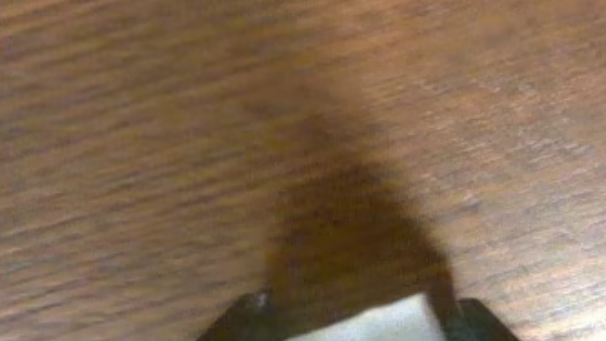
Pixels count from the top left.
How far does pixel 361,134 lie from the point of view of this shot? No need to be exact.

The camera is 10 cm from pixel 361,134.

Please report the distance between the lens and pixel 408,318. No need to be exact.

I'd estimate 10 cm.

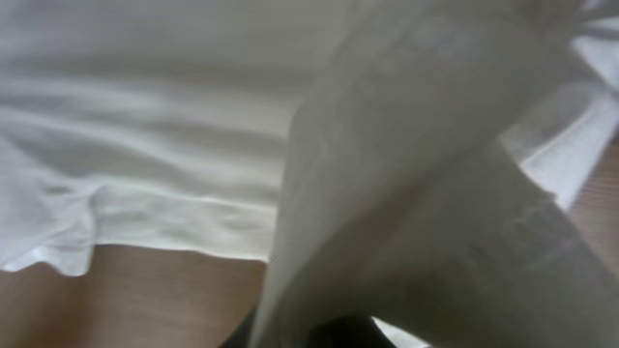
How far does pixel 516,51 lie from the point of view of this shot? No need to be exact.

The camera is 13 cm from pixel 516,51.

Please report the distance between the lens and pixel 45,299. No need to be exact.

I'd estimate 26 cm.

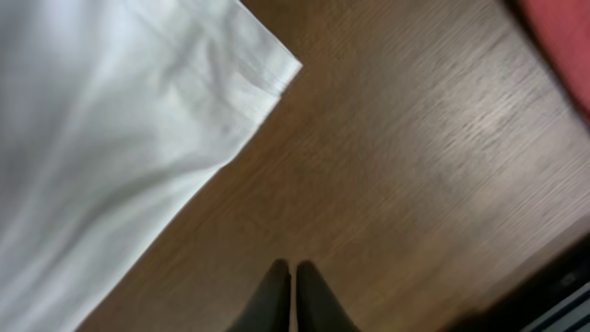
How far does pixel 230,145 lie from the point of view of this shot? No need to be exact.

The camera is 18 cm from pixel 230,145.

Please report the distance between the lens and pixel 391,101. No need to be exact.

I'd estimate 18 cm.

